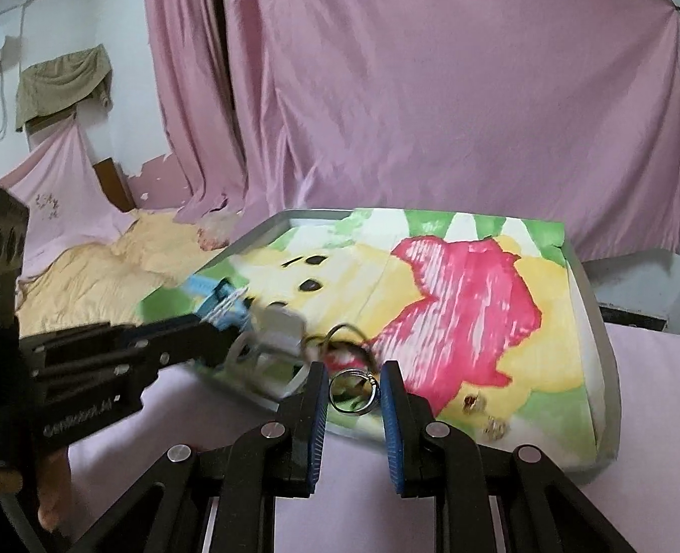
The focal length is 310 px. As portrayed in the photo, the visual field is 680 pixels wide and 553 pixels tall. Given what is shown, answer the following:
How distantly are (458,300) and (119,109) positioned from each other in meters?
2.493

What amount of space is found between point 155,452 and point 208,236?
1.144 m

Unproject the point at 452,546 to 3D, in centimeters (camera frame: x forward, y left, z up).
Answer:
(3.5, -1.9, -4.6)

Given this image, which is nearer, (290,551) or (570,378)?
(290,551)

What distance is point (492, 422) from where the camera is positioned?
149 millimetres

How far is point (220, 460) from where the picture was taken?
0.065 meters

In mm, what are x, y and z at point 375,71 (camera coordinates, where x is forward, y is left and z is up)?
(764, -99, 607)

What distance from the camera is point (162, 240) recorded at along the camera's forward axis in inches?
55.58

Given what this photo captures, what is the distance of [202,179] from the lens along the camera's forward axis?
1.571 metres

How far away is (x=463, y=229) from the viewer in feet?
0.997

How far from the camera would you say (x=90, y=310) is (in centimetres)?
87.1

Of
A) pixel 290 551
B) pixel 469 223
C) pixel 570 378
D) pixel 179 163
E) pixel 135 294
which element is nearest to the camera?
pixel 290 551

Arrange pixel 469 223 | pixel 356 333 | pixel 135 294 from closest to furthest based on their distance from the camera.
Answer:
pixel 356 333 → pixel 469 223 → pixel 135 294

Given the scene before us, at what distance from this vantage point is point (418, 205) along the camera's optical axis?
89.3 centimetres

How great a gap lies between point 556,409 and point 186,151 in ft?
6.044

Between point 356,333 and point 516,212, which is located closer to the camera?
point 356,333

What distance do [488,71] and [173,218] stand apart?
1.757 m

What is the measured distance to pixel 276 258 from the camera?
352 millimetres

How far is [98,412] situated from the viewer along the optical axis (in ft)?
0.255

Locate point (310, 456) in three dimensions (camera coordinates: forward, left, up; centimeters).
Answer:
(6.6, 0.8, -4.4)

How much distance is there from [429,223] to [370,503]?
27.3 centimetres

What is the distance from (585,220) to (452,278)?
0.755 meters
